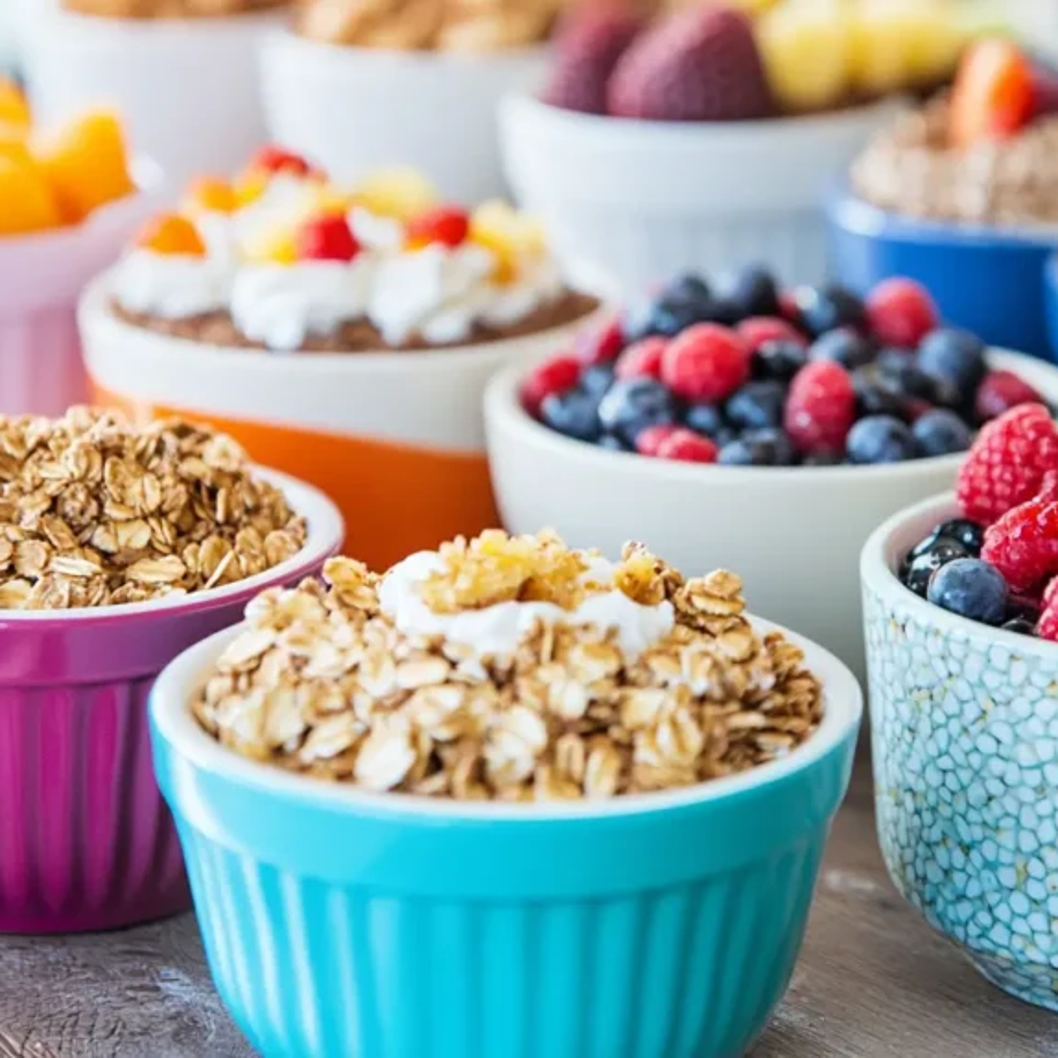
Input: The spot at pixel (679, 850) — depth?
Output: 49.5 centimetres
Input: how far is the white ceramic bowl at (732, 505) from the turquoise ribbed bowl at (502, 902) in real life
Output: 14.4 centimetres
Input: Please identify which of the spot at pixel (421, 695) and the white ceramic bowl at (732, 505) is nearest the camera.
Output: the spot at pixel (421, 695)
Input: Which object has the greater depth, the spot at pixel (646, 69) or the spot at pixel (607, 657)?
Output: the spot at pixel (646, 69)
